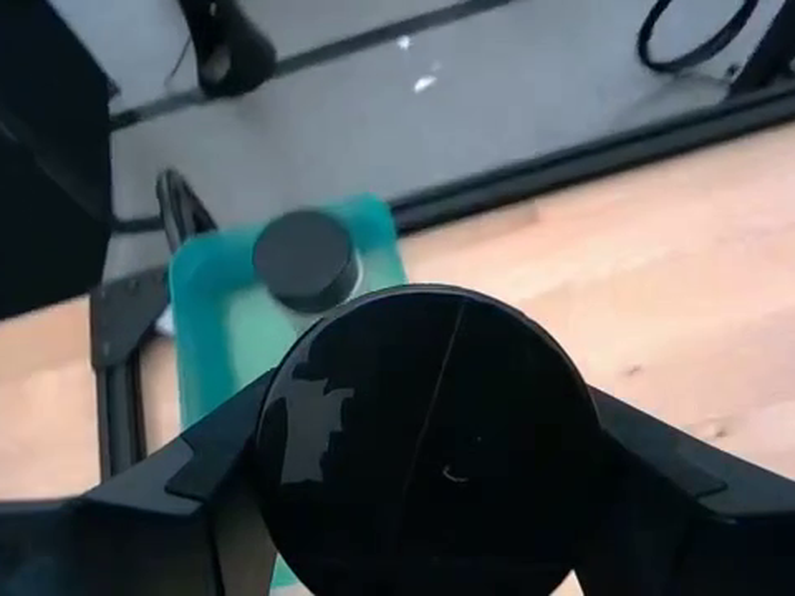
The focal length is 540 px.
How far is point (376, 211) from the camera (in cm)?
29.5
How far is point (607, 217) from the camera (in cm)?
34.0
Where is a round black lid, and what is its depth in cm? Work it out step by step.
Location: (303, 247)
Edges: (263, 283), (349, 240)
Size in pixels = sqrt((349 - 263)^2 + (283 - 240)^2) = 96 px
Real size: about 4.3 cm
Distance = focal length * real size / size in pixels = 540 * 4.3 / 96 = 24.2 cm
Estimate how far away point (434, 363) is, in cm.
7.2
